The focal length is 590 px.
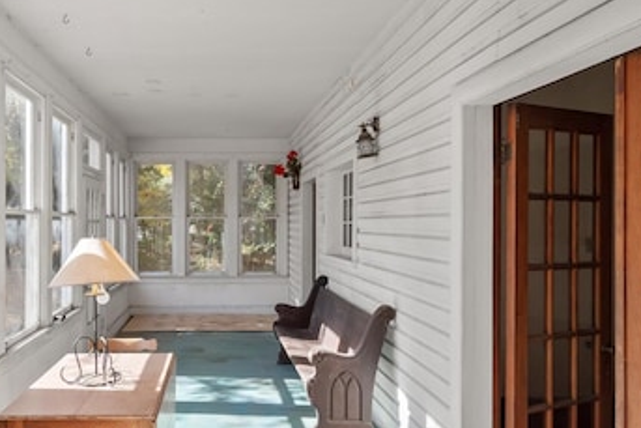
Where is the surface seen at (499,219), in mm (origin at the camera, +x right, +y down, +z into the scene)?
(834, 29, 3049)

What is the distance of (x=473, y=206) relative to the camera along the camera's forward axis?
3.02 metres

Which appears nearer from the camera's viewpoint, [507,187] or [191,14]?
[507,187]

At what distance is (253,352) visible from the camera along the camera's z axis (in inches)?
268

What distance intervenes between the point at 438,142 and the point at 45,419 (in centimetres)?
239

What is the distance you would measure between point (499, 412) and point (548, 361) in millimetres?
339

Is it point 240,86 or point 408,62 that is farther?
point 240,86

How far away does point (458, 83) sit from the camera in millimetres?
3099

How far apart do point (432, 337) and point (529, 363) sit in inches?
19.9

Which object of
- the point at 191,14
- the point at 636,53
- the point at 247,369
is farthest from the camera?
the point at 247,369

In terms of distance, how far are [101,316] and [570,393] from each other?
5556 millimetres

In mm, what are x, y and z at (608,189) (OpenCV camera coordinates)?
(1407, -119, 3285)

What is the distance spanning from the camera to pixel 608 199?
329 centimetres

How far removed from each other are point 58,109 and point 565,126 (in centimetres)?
396

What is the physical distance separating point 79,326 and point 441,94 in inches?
161

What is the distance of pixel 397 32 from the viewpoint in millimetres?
4160

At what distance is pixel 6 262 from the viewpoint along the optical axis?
11.6 feet

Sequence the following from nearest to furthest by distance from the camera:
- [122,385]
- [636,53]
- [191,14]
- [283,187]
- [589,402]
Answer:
1. [636,53]
2. [122,385]
3. [589,402]
4. [191,14]
5. [283,187]

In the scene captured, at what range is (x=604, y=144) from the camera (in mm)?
3294

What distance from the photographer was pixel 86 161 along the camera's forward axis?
6290 mm

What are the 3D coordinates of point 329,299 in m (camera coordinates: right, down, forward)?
(0.06, 0.84, 5.85)

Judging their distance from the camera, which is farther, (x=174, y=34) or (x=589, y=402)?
(x=174, y=34)

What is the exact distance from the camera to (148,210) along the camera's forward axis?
952 centimetres
